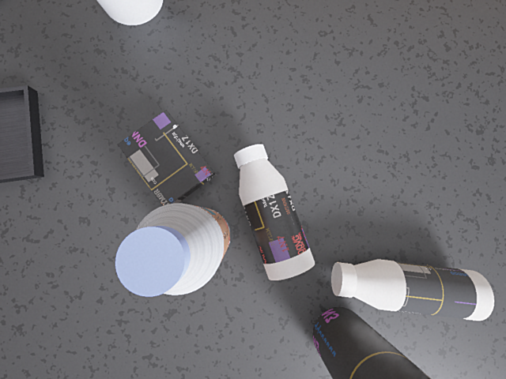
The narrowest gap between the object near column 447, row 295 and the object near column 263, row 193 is 23 mm.
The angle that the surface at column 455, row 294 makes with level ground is 5°.
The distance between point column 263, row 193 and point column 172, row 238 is 127 mm.
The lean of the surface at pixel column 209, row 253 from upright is 25°.
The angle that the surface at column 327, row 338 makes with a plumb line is 0°.
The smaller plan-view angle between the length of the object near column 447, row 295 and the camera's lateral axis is 7°.
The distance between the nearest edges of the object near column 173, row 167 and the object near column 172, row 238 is 14 mm.
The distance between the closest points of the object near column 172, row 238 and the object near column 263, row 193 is 20 mm.
